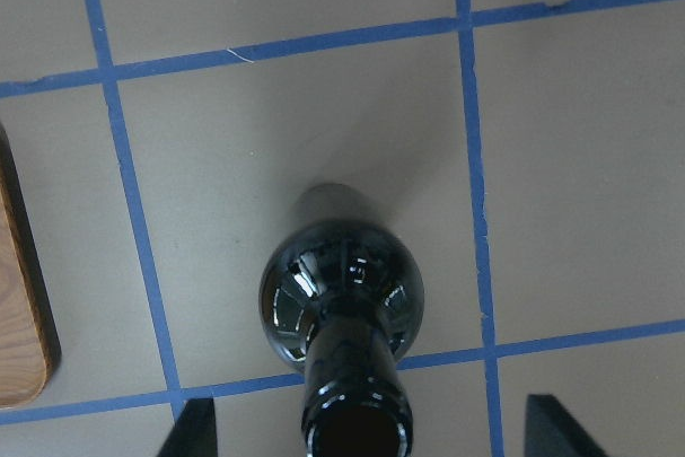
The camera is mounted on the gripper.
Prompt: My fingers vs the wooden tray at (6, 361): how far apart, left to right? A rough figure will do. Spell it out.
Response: Left: two hundred fifty-five millimetres

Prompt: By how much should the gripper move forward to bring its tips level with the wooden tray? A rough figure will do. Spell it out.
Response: Two hundred twenty-two millimetres

